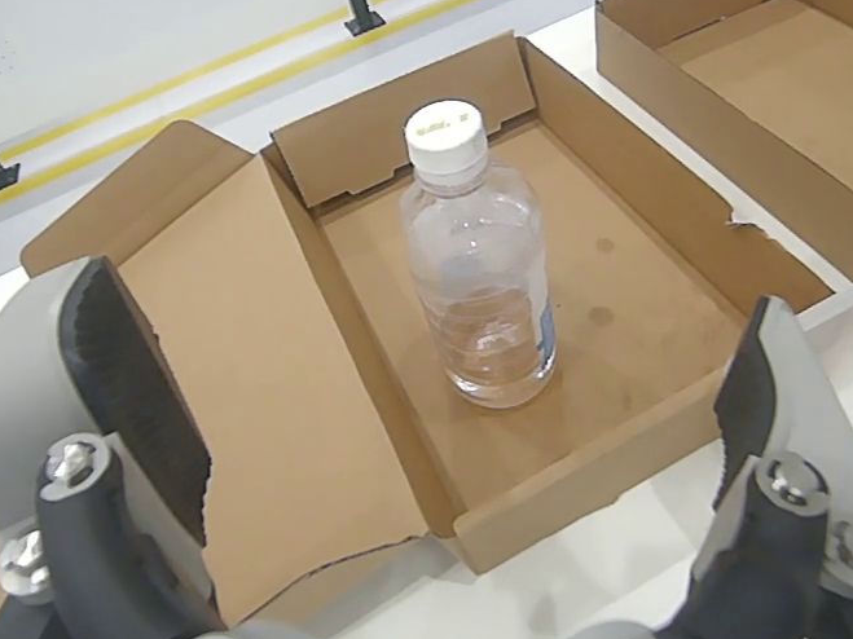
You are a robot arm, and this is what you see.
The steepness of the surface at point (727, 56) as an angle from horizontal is 2°.
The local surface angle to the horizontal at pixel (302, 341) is 10°.
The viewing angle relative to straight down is 37°.
